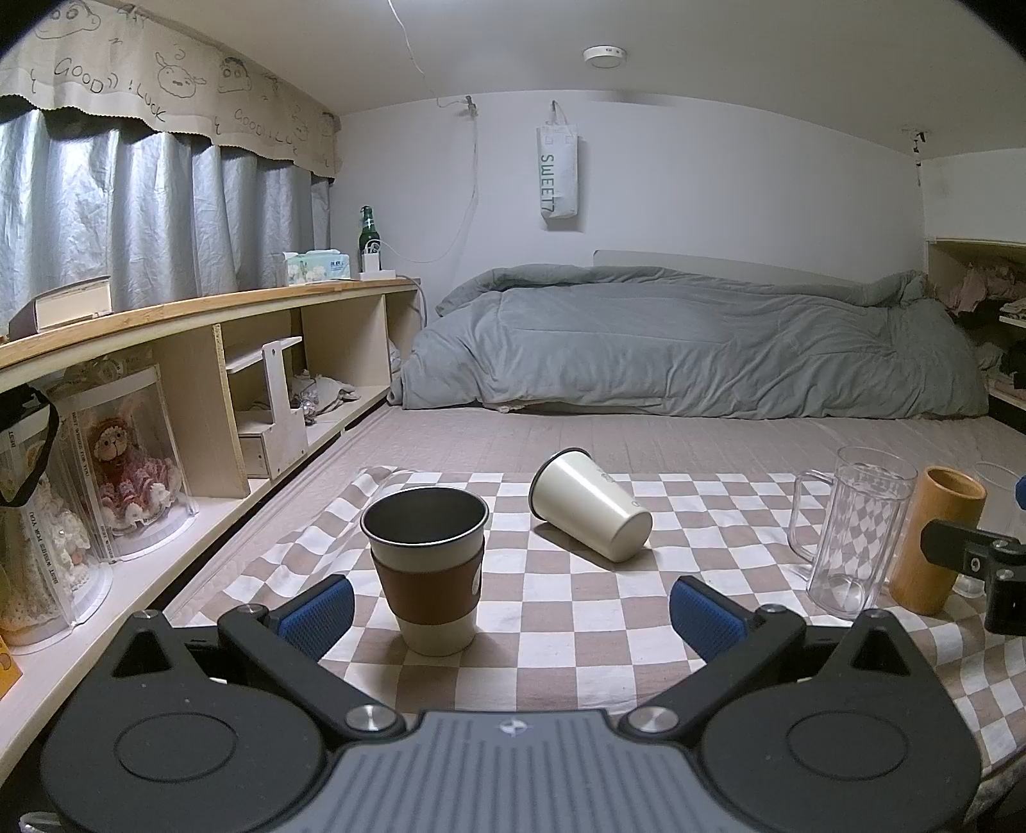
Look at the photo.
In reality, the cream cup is 2.6 in wide.
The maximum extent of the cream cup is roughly 4.9 in.
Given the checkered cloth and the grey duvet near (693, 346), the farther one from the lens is the grey duvet.
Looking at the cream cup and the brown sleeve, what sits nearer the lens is the brown sleeve.
